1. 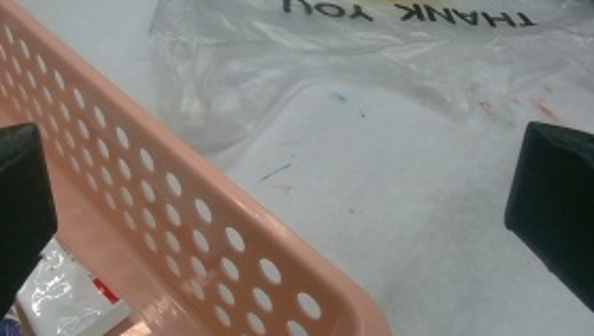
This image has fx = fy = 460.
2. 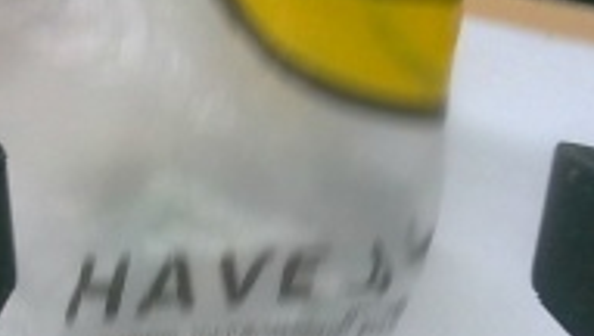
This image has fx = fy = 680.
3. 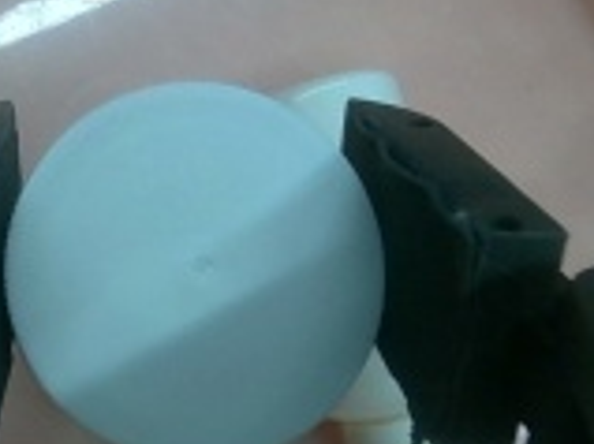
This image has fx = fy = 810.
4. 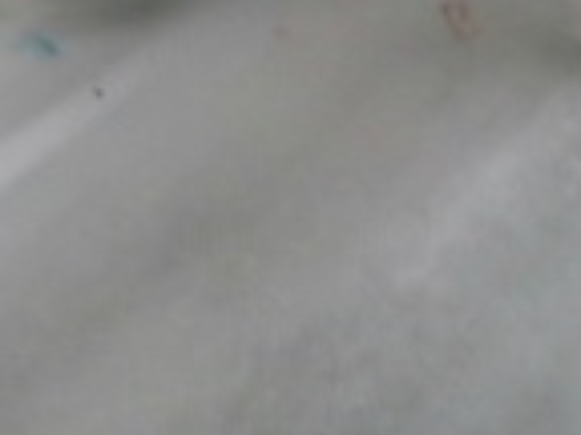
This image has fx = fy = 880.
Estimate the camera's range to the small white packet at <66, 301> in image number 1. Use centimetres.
About 18 cm.
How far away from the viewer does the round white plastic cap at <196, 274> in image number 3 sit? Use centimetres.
About 8 cm.
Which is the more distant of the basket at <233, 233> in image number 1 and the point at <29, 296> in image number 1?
The point at <29, 296> in image number 1.
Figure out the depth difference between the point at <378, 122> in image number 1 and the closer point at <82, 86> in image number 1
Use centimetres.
About 13 cm.
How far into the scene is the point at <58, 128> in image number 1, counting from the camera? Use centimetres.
About 21 cm.
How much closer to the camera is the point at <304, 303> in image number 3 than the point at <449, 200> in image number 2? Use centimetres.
19 cm.
